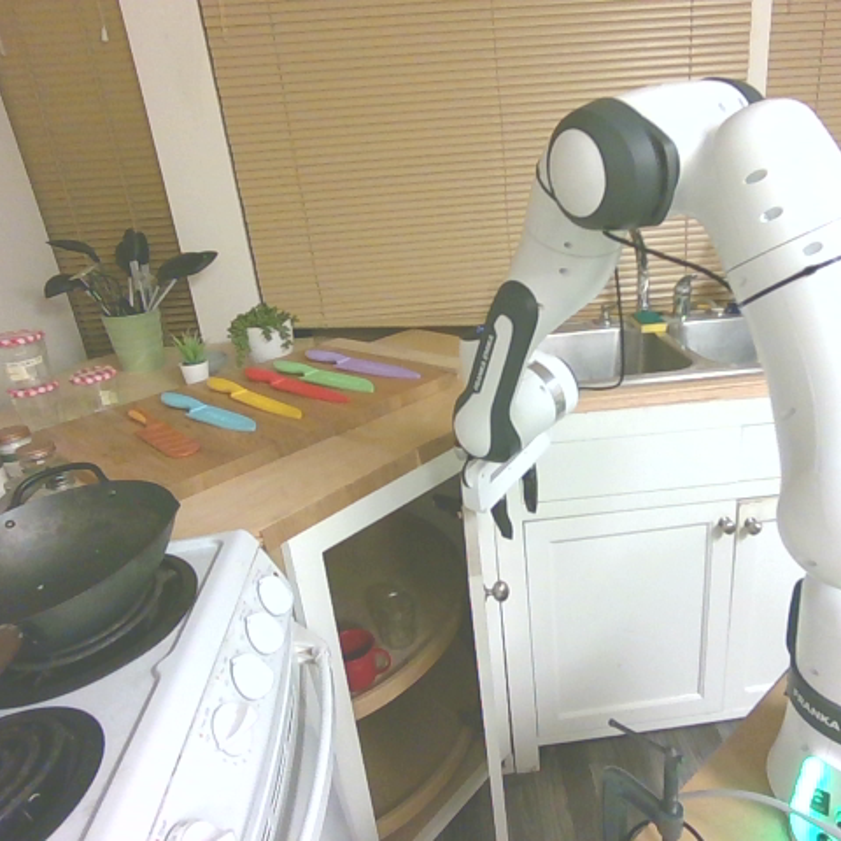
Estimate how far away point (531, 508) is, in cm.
115.0
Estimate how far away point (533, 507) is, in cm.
114.5
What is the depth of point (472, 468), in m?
0.99
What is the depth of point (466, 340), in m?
0.94
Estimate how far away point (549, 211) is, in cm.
70.2
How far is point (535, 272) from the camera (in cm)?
74.0
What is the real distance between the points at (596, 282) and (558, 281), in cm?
4.6
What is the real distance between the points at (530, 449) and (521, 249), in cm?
40.2
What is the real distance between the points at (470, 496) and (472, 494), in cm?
0.6
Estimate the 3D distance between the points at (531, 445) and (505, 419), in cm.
26.2
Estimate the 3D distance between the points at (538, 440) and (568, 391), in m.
0.20
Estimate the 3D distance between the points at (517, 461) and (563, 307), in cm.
36.5
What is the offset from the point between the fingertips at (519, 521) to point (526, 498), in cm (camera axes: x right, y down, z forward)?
1.2, -3.7, 0.7
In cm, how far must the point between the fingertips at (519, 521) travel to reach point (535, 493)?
5.3
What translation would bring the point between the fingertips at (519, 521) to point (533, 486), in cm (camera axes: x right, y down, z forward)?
2.2, -5.8, -1.0
